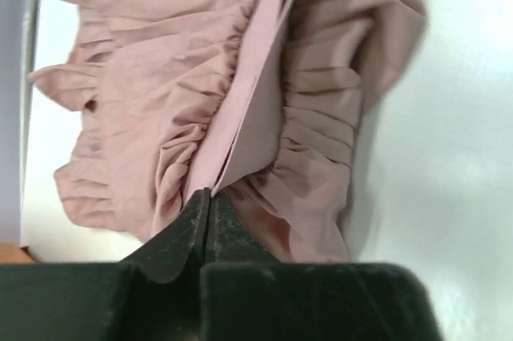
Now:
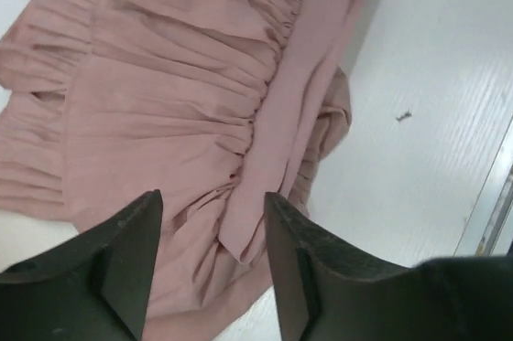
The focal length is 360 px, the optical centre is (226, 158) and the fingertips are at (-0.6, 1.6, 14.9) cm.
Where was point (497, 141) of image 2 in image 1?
out of view
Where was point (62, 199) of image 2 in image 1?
[113, 207]
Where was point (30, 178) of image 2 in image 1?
[94, 191]
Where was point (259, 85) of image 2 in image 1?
out of view
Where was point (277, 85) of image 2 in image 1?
out of view
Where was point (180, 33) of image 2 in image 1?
out of view
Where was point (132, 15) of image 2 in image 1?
out of view
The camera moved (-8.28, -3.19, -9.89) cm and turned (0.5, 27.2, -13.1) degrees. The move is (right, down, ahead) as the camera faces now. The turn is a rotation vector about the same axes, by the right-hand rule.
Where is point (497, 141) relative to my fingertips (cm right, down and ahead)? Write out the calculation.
Same point in image 1: out of view, so can't triangulate
Depth ≈ 26.3 cm
Right of the camera ≈ 20.2 cm
Down from the camera ≈ -1.3 cm
From the fingertips = (right, down, depth) − fingertips = (20.2, -1.3, 26.3) − (-0.6, 1.6, 14.9) = (20.8, -2.9, 11.4) cm
Between the fingers? no
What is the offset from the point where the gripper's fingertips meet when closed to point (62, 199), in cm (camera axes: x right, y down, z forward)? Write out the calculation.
Same point in image 1: (113, 207)
Lens distortion: small
With the camera's turn undone = (113, 207) rotated by (-0.5, -27.2, 13.1) degrees = (-141, 167)
Shift in x = -141 − 62 = -203 px
Pixels from centre = -141 − 226 = -367 px
Depth = (focal length × move right − pixels from centre × move ahead) / shift = (360 × (-8.28) − (-367) × (-9.89)) / (-203) = (-2980.8 − 3629.63) / (-203) = -6610.43 / (-203) = 32.6 cm
Right of the camera = (x − centre x) × depth / focal length = (62 − 226) × 32.6 / 360 = -14.9 cm
Down from the camera = (y − centre y) × depth / focal length = (199 − 158) × 32.6 / 360 = 3.7 cm
From the fingertips = (right, down, depth) − fingertips = (-14.9, 3.7, 32.6) − (-0.6, 1.6, 14.9) = (-14.3, 2.1, 17.7) cm
Between the fingers? no
